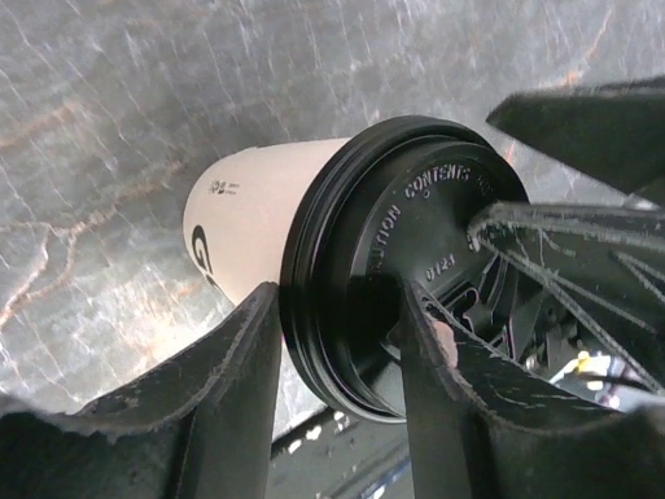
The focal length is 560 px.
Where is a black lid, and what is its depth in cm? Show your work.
Pixel: (415, 175)
Endpoints: (373, 419), (426, 118)
Size in pixels = sqrt((426 - 373)^2 + (419 - 118)^2) = 306 px
Actual size ≈ 8.3 cm
Distance = focal length * actual size / size in pixels = 560 * 8.3 / 306 = 15.2 cm
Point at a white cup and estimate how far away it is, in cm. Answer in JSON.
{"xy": [250, 188], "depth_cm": 18.1}
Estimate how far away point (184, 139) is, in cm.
22.5
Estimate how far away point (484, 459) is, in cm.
6.0
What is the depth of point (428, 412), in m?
0.098
